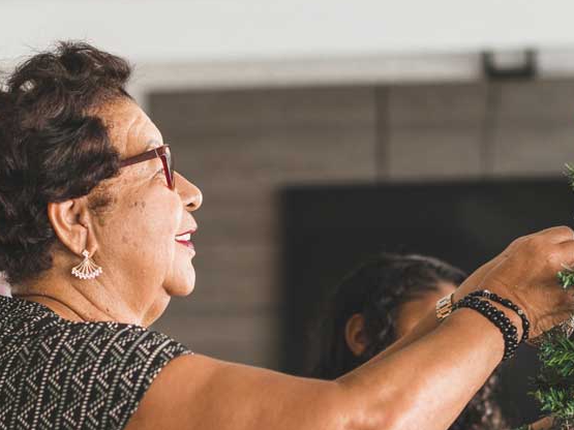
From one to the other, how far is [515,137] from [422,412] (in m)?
4.10

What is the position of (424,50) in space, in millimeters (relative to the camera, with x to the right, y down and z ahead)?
(551, -660, 4921)

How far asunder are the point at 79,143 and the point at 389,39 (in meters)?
3.84

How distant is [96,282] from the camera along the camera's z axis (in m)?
1.24

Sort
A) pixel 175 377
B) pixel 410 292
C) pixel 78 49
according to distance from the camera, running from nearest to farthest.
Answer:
pixel 175 377
pixel 78 49
pixel 410 292

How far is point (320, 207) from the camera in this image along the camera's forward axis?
5249 mm

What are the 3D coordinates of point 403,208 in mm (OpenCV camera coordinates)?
(490, -28, 5141)

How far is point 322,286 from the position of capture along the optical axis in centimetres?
526

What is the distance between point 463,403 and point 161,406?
0.26 metres

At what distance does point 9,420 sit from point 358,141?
165 inches

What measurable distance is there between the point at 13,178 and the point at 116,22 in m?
4.16

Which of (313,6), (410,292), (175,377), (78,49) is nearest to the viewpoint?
(175,377)

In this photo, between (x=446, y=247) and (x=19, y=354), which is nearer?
(x=19, y=354)

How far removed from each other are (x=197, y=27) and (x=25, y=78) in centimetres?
400

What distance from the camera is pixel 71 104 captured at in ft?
4.02

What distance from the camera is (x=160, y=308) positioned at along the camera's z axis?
132 cm

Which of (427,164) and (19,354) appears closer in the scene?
(19,354)

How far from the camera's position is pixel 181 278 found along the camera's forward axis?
4.23 feet

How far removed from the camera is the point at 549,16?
15.6ft

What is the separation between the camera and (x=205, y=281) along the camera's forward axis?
5.33m

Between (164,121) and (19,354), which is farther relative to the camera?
(164,121)

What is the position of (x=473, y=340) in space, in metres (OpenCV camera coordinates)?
(0.16, 0.11, 1.06)

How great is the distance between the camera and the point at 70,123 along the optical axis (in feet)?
4.00
